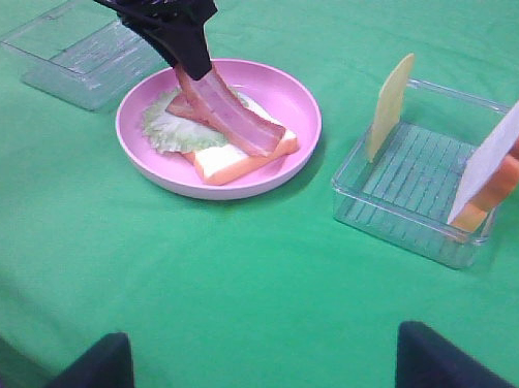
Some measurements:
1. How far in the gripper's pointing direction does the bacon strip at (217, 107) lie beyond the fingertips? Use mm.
416
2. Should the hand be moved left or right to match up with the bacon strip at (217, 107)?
left
